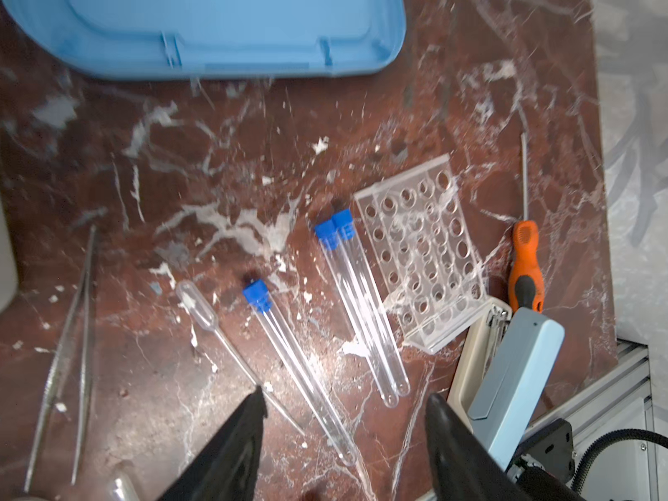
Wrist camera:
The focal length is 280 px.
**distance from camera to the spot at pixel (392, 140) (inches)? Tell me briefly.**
Around 9.7 inches.

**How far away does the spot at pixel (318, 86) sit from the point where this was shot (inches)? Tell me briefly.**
8.7 inches from the camera.

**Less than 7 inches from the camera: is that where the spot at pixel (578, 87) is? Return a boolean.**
false

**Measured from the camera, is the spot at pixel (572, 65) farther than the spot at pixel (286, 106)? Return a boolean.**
true

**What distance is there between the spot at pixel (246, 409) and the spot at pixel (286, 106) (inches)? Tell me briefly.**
Around 7.6 inches.

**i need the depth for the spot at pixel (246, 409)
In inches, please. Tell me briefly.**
3.3 inches.

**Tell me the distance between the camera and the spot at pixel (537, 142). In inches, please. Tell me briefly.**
It's roughly 12.5 inches from the lens.

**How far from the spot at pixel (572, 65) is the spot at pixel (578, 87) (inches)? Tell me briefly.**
My estimate is 1.1 inches.

